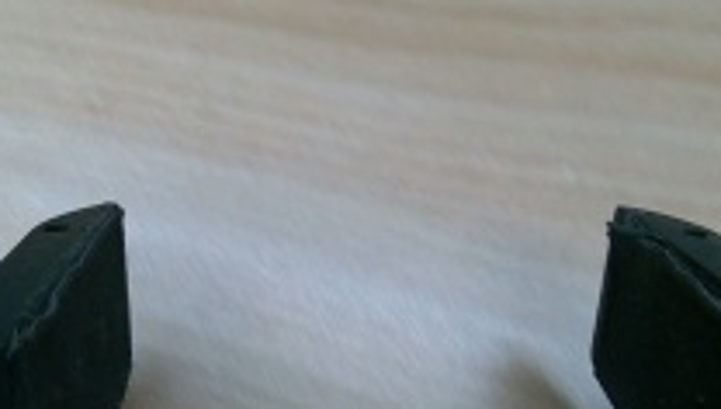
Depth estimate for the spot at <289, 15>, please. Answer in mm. Its depth is about 146mm.
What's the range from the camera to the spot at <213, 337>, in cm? It's 11.1cm away.
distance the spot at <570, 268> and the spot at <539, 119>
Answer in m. About 0.030m, straight-line.
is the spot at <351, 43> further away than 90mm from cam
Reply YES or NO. YES
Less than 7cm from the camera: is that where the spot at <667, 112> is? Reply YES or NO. NO
